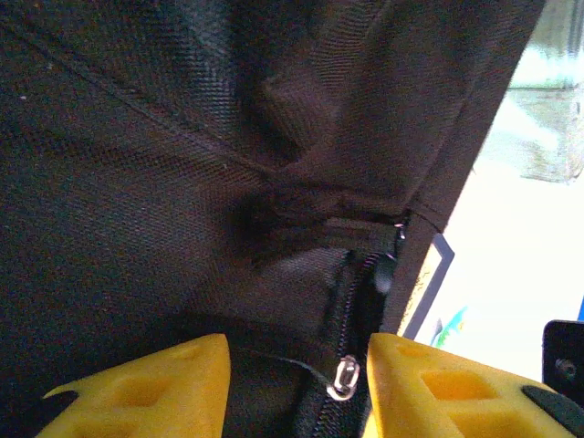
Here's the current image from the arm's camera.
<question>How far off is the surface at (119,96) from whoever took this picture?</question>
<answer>6.6 centimetres</answer>
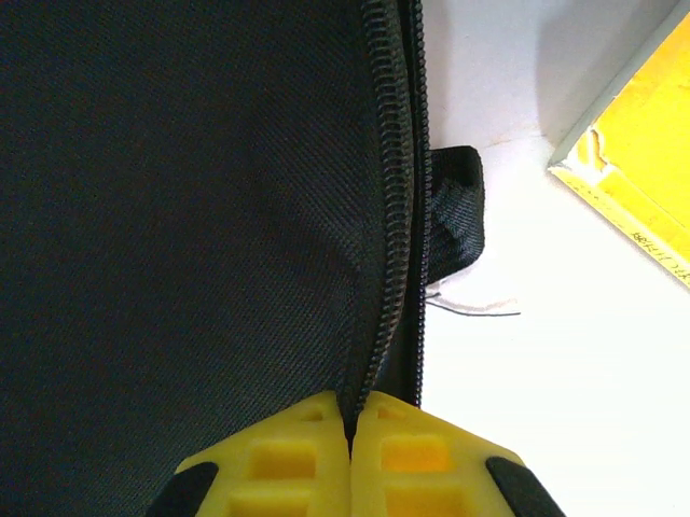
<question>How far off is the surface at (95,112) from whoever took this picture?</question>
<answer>13.3 centimetres</answer>
